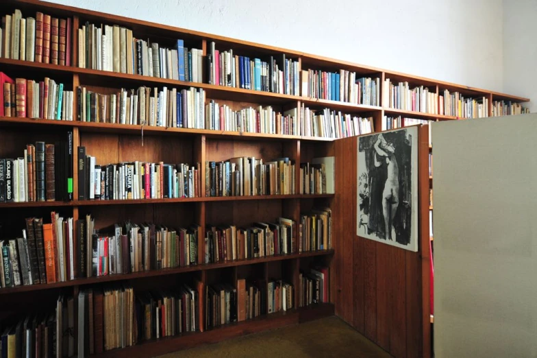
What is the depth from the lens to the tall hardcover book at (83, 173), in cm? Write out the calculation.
Opposite edges: (82, 146), (83, 199)
Actual span parallel to the image plane: about 34.3 cm
Span in pixels = sqrt((83 - 82)^2 + (199 - 146)^2) = 53 px
Focal length: about 300 px
Distance from the camera = focal length * actual span / span in pixels = 300 * 34.3 / 53 = 194.2 cm
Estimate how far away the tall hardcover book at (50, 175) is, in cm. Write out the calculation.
Opposite edges: (49, 143), (51, 201)
Actual span parallel to the image plane: about 35.8 cm
Span in pixels = sqrt((51 - 49)^2 + (201 - 143)^2) = 58 px
Distance from the camera = focal length * actual span / span in pixels = 300 * 35.8 / 58 = 185.2 cm
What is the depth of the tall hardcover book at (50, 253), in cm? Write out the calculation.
Opposite edges: (47, 223), (51, 283)
Actual span parallel to the image plane: about 37.0 cm
Span in pixels = sqrt((51 - 47)^2 + (283 - 223)^2) = 60 px
Distance from the camera = focal length * actual span / span in pixels = 300 * 37.0 / 60 = 185.0 cm
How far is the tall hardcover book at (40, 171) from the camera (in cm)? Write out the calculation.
Opposite edges: (40, 141), (40, 201)
Actual span parallel to the image plane: about 36.5 cm
Span in pixels = 201 - 141 = 60 px
Distance from the camera = focal length * actual span / span in pixels = 300 * 36.5 / 60 = 182.5 cm
